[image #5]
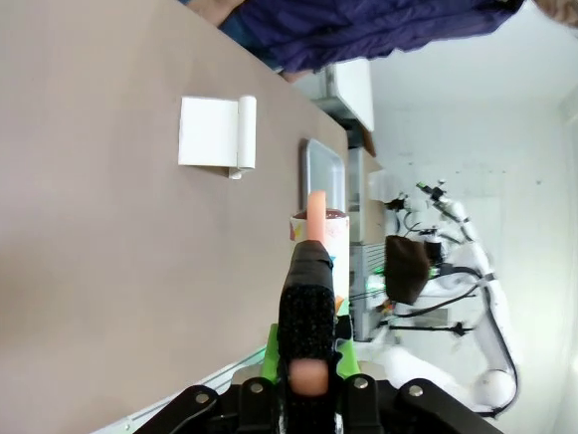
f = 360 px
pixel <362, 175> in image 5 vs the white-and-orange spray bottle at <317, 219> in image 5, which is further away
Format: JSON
{"value": "pixel <362, 175> in image 5"}

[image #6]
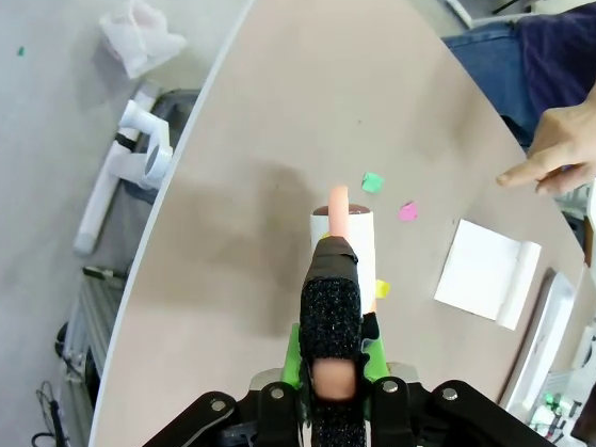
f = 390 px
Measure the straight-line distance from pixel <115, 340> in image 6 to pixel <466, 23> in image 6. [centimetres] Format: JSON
{"value_cm": 226.0}

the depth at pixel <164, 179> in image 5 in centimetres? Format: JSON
{"value_cm": 47.6}

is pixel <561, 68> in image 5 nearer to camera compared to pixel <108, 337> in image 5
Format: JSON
{"value": false}

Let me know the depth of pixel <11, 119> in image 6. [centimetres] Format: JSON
{"value_cm": 78.9}

